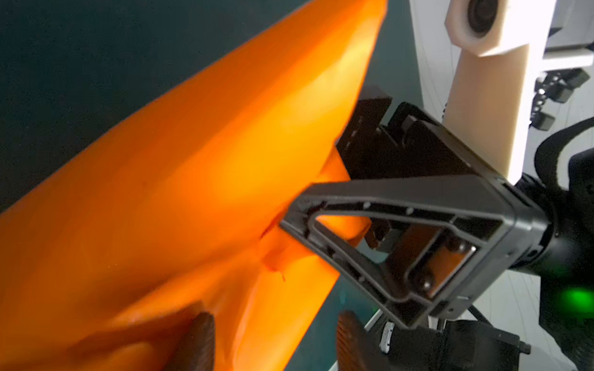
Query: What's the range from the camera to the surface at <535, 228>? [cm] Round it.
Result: 13
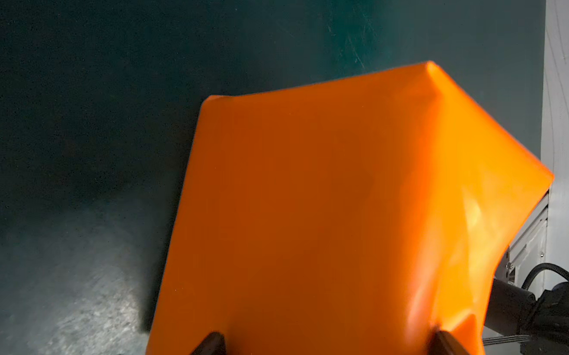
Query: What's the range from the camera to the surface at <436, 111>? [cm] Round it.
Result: 7
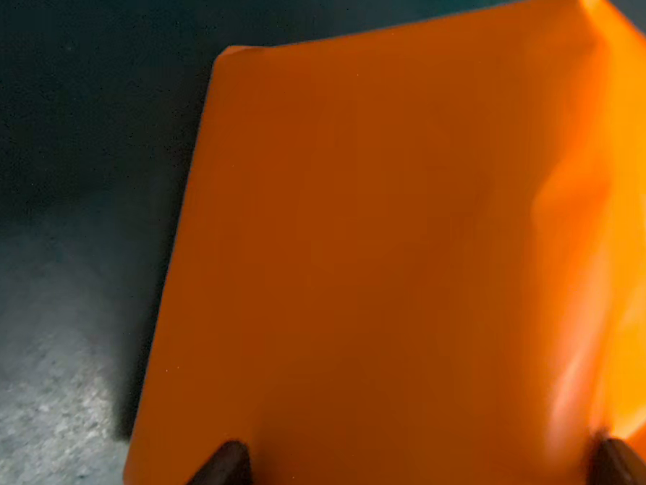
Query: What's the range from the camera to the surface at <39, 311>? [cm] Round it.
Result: 16
